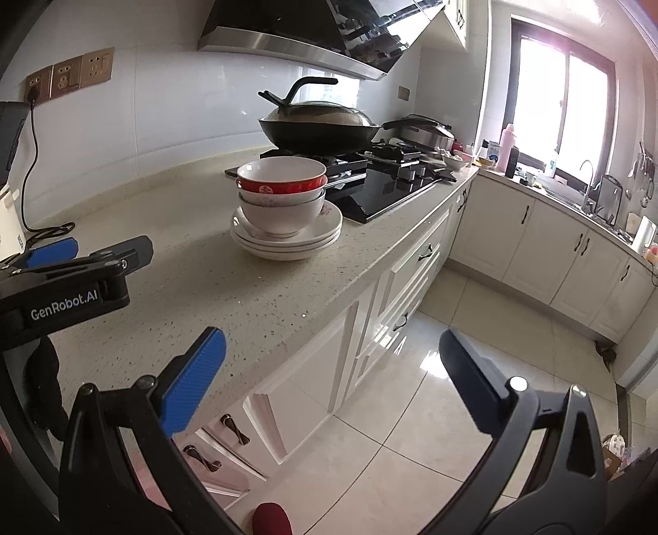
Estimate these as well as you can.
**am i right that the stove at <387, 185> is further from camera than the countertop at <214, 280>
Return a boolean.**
True

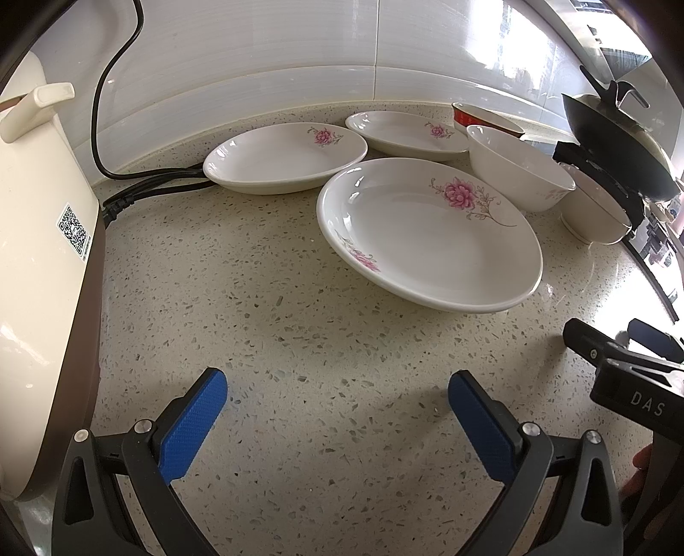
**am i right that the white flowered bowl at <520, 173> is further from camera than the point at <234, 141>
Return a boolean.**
False

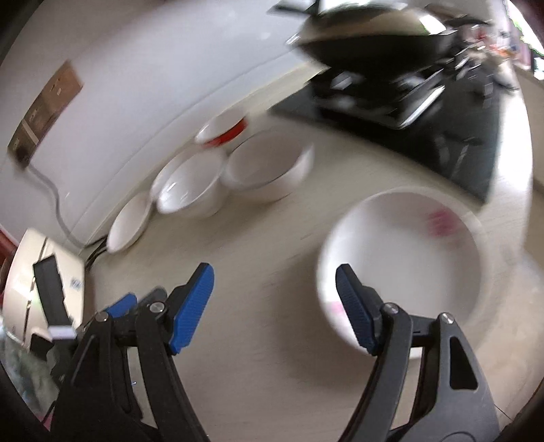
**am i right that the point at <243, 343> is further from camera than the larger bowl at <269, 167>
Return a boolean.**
False

